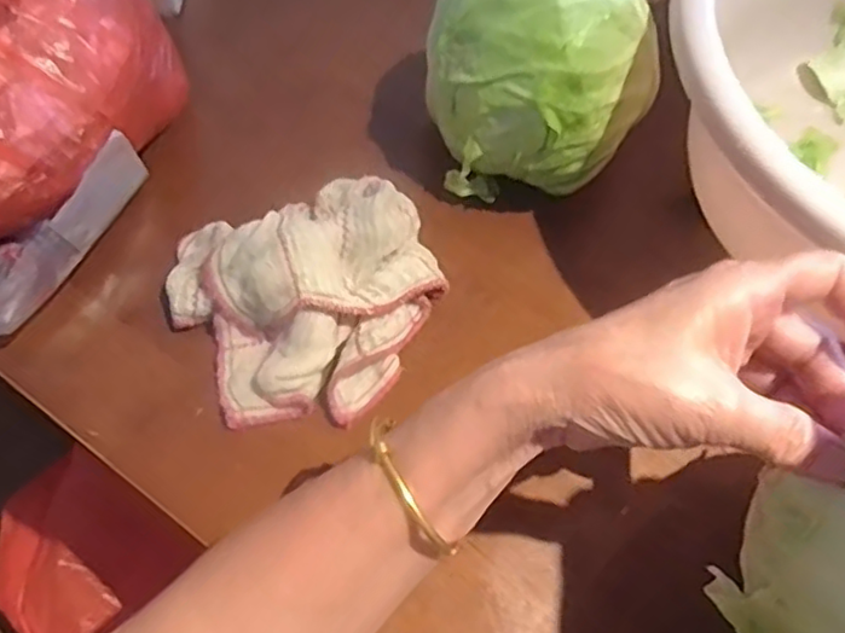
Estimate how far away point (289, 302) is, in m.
0.383
